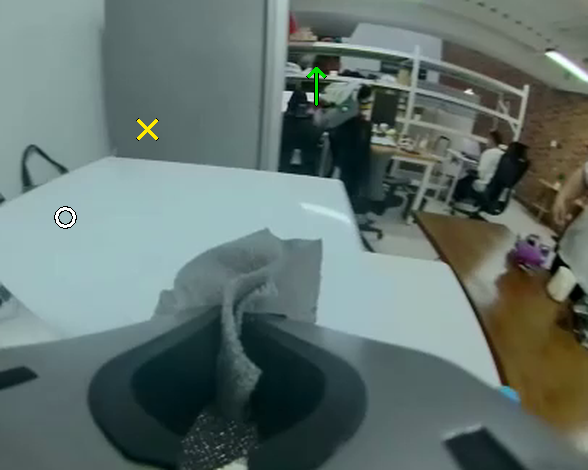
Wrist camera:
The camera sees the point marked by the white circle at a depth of 6.6in.
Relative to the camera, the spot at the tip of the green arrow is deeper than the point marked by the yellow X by 72.5in.
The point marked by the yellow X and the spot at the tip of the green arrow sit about 105.4in from each other.
